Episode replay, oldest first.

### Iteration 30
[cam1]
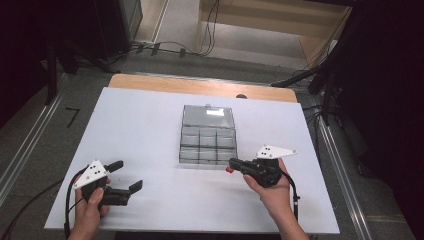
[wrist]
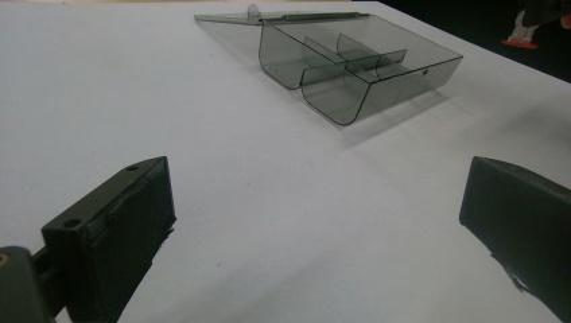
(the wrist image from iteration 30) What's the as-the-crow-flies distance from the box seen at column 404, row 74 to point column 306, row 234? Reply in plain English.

The actual distance between the box seen at column 404, row 74 and point column 306, row 234 is close to 0.159 m.

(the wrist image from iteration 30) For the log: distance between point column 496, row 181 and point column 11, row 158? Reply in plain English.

The distance of point column 496, row 181 from point column 11, row 158 is about 0.211 m.


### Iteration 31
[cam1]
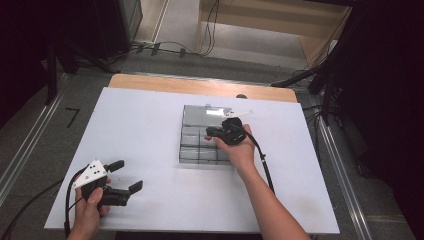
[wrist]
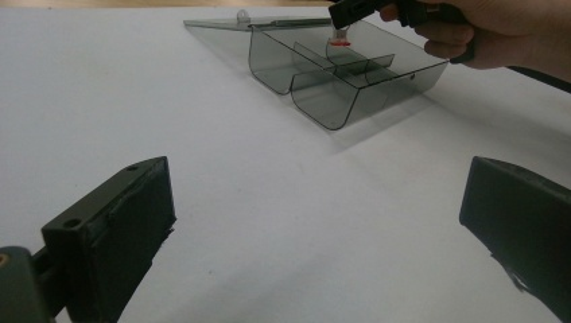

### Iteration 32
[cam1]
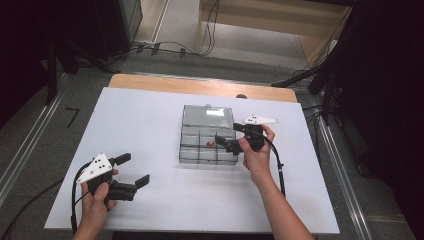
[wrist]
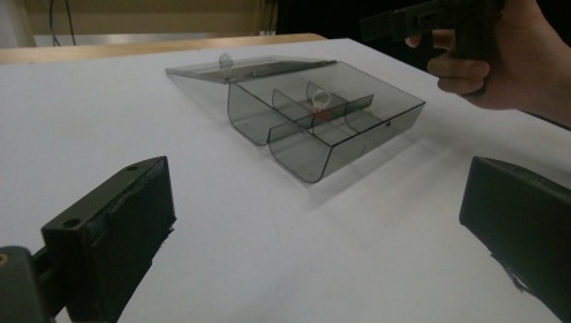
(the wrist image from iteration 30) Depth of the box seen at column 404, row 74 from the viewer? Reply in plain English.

The estimated depth of the box seen at column 404, row 74 from the camera is 0.234 m.

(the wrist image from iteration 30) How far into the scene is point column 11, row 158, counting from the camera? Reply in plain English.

From the lens, point column 11, row 158 is about 0.152 m away.

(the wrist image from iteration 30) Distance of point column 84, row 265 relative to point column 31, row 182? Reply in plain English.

The 3D distance between point column 31, row 182 and point column 84, row 265 comes to 0.127 m.

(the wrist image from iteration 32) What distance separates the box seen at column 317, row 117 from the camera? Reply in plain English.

From where the picture was taken, the box seen at column 317, row 117 is about 0.294 m away.

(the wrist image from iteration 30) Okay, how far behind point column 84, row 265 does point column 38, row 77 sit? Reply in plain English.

The front-to-back separation from point column 84, row 265 back to point column 38, row 77 is 0.153 m.

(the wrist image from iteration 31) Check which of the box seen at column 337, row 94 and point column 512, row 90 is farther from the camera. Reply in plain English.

Out of the box seen at column 337, row 94 and point column 512, row 90, the one further from the camera is point column 512, row 90.

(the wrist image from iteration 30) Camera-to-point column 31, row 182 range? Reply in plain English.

The distance from the camera to point column 31, row 182 comes out to 0.144 m.

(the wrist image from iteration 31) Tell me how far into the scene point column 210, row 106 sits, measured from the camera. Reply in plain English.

The camera sees point column 210, row 106 at a depth of 0.233 m.

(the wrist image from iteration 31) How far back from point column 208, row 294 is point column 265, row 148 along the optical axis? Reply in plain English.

With point column 208, row 294 set to zero depth, point column 265, row 148 sits at 0.083 m.

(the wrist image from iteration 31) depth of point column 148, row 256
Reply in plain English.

The photo places point column 148, row 256 at a depth of 0.074 m.

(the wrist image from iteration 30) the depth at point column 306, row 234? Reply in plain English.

Measured from the camera, point column 306, row 234 is 0.156 m away.

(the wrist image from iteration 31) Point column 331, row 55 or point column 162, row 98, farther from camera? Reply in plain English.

Out of point column 331, row 55 and point column 162, row 98, the one further from the camera is point column 331, row 55.

